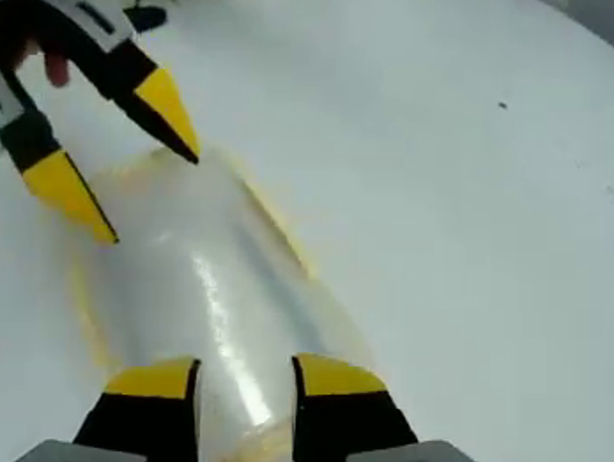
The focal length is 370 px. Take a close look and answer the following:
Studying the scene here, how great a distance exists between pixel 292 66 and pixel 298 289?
280 mm

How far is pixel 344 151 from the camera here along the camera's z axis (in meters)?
0.33

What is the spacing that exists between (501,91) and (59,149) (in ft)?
1.55

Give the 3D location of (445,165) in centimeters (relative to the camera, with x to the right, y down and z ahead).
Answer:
(12.8, -5.6, 32.6)

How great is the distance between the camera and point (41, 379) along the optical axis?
0.641 feet

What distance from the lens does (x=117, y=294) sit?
0.24m

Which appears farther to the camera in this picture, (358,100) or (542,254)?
(358,100)

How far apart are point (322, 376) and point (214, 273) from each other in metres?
0.17

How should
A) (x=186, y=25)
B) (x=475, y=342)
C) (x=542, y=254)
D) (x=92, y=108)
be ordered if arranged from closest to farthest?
(x=475, y=342) → (x=542, y=254) → (x=92, y=108) → (x=186, y=25)

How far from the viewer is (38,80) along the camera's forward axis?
1.304 feet

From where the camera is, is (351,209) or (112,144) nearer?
(351,209)

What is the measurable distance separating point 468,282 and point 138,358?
232mm

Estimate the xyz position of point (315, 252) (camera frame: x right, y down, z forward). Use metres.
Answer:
(0.007, 0.015, 0.270)

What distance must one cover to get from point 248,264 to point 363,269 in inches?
3.17

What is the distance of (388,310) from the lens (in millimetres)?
246

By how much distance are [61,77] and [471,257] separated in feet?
0.99

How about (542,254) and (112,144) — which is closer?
(542,254)

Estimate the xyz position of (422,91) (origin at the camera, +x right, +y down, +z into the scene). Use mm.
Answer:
(136, -153, 394)

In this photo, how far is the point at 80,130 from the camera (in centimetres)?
33.5

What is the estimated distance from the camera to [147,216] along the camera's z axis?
0.28 meters

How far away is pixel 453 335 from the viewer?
23.6cm

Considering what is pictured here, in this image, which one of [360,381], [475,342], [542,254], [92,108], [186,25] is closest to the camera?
[360,381]

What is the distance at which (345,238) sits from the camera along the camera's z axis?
0.909 feet
